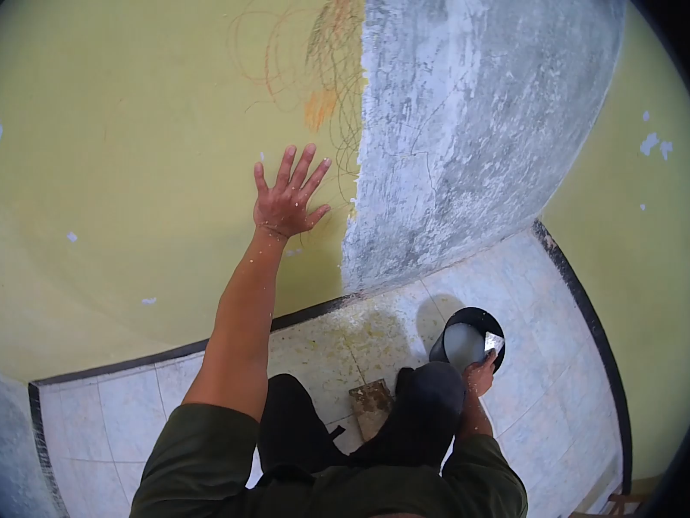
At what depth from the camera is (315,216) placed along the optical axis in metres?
0.487

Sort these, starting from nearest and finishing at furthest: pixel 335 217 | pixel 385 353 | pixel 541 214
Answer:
pixel 335 217
pixel 385 353
pixel 541 214

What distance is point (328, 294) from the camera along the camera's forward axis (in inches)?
34.28

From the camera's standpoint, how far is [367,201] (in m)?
0.554

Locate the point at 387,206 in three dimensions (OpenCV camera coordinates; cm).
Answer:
(9.8, -12.1, 59.7)

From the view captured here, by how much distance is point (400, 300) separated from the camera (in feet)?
3.371

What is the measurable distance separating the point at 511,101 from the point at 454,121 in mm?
188

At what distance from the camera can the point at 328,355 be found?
0.910m

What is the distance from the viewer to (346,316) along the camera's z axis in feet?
3.249

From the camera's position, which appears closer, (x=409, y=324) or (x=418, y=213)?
(x=418, y=213)

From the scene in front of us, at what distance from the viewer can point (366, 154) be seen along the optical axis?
1.454ft

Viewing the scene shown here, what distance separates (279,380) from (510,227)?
1204mm

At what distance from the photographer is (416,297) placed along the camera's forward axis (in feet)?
3.402

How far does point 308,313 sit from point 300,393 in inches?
13.16

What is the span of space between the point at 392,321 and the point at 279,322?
1.399 feet

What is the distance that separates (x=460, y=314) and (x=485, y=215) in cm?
37.2

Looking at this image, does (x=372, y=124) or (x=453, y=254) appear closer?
(x=372, y=124)

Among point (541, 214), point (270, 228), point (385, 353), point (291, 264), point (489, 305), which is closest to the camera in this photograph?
point (270, 228)

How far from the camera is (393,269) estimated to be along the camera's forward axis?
91.8cm

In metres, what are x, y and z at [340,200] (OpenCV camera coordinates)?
(-0.009, -0.116, 0.518)

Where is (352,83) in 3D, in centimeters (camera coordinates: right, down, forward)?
(1.7, -24.8, 31.5)

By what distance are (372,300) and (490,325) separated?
466mm

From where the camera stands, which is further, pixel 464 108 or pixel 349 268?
pixel 349 268
